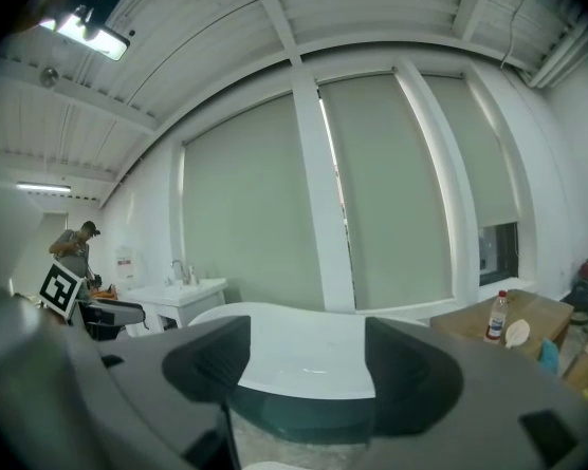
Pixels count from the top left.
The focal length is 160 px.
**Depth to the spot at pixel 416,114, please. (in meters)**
0.944

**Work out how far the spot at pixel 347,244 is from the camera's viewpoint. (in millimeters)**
1006

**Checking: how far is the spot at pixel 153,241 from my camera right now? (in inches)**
66.1

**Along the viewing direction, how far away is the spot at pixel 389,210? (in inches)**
41.7

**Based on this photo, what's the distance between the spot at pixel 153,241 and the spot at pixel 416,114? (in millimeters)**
3092

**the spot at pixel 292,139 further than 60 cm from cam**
yes

